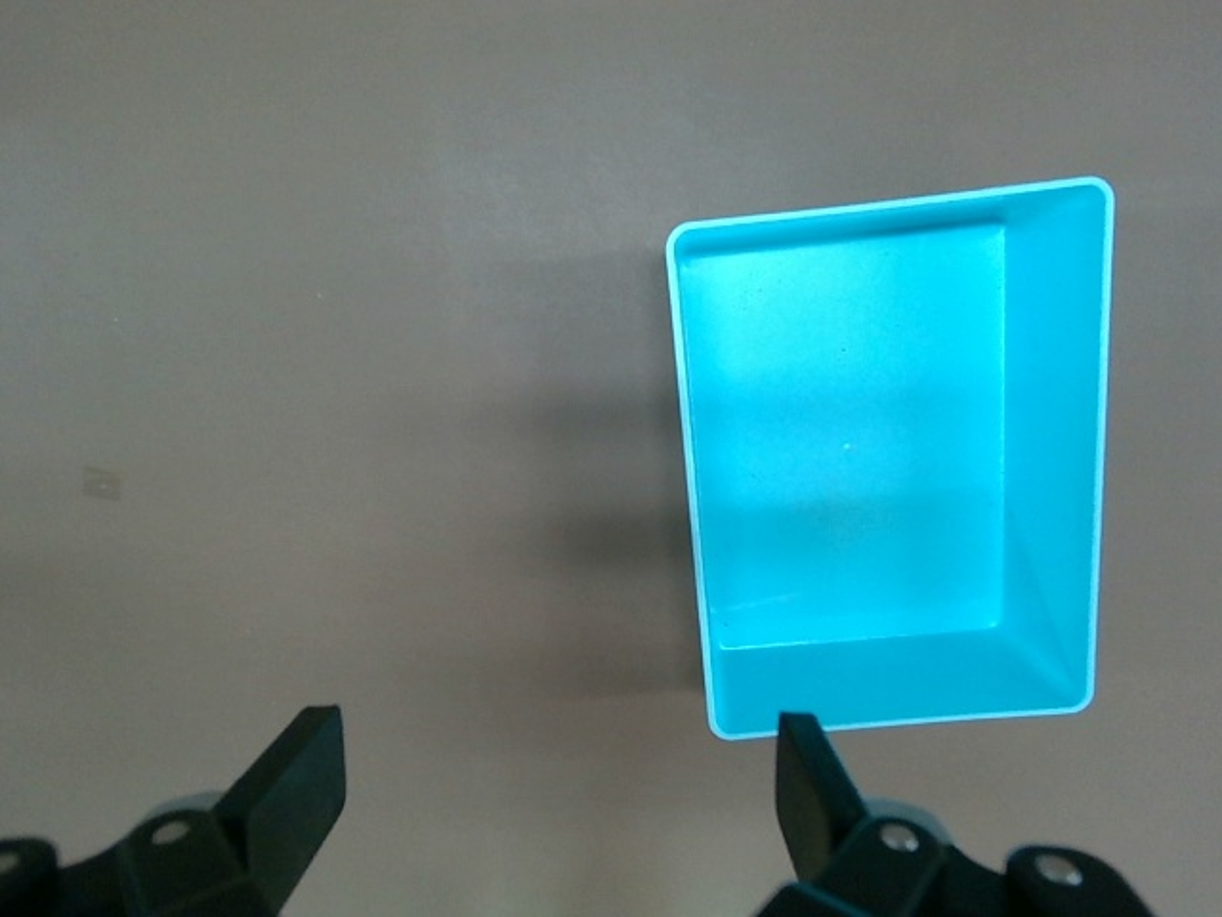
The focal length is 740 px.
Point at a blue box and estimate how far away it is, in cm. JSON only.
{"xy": [892, 362], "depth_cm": 51.0}
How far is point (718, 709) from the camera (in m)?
0.486
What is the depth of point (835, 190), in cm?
48.9
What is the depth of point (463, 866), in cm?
61.7
